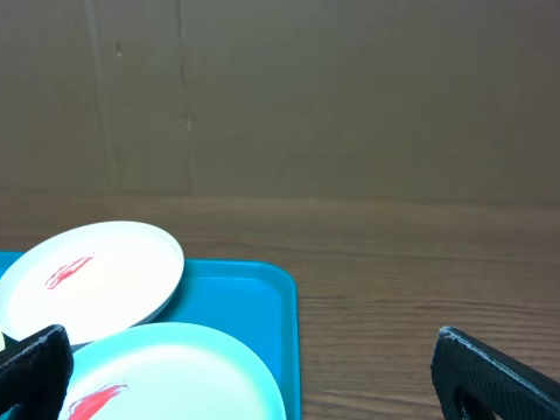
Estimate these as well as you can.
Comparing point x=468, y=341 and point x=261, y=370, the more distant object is point x=261, y=370.
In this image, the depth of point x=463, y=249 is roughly 481 mm.
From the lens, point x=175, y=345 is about 312 mm away.
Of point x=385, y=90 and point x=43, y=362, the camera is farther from point x=385, y=90.
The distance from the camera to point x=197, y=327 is 316 mm.
